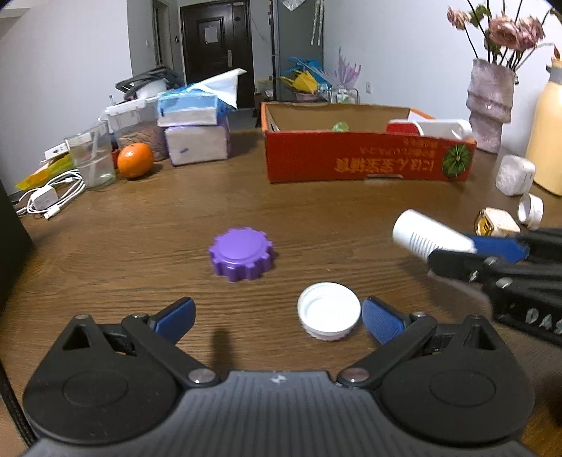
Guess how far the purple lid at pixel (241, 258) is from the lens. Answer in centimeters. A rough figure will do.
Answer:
21 cm
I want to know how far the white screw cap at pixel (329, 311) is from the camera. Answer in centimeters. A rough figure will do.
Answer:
17 cm
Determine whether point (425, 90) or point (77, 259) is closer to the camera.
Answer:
Point (77, 259)
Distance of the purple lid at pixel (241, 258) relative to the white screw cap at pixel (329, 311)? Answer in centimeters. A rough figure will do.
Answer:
8 cm
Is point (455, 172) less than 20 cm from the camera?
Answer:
No
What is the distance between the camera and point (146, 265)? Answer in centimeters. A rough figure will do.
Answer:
23 cm
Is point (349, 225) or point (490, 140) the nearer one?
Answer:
Point (349, 225)
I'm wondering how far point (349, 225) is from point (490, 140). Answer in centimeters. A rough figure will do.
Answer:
57 cm
